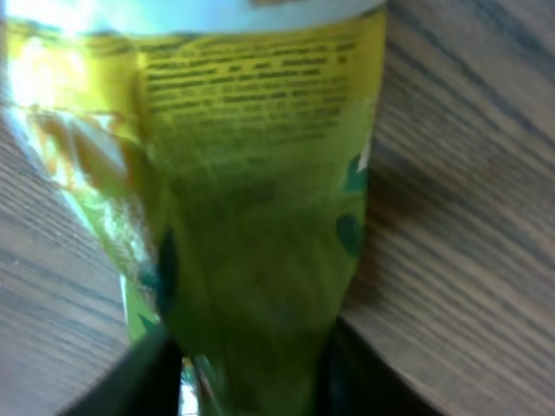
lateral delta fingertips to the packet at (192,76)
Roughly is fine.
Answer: Left 10 millimeters.
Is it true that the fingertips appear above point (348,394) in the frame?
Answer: Yes.
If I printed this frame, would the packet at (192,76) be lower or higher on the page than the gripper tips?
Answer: Higher.
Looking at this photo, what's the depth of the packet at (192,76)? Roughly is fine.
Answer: 69 millimeters.
